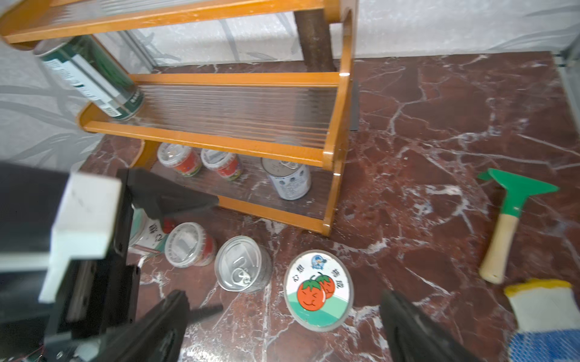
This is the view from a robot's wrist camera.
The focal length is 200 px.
**In the gripper's own coordinates, how far up or down is the green-labelled tin at [77, 58] from its approach axis?**
up by 10.7 centimetres

**In the left-right direction, how far is the green-labelled tin at [77, 58] from the fingers?**
left by 30.5 centimetres

**If the gripper moves 43 centimetres in the direction it points, is it still short of the green-labelled tin at [77, 58], or not? (yes/no)**
no

